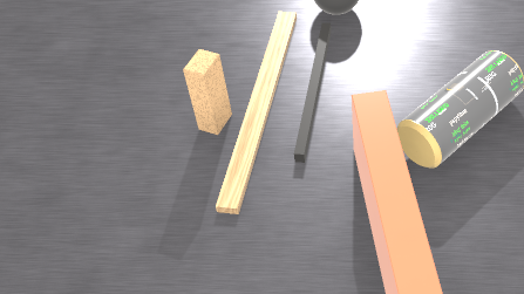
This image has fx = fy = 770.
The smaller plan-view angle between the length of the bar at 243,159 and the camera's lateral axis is 77°.
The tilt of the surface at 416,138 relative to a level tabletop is 89°.
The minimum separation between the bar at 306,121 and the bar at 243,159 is 0.033 m.
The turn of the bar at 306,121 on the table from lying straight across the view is 79°.
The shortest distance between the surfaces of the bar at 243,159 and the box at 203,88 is 0.016 m.
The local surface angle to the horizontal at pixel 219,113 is 90°.
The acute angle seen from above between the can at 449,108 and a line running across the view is 42°.
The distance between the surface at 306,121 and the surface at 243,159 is 0.074 m.
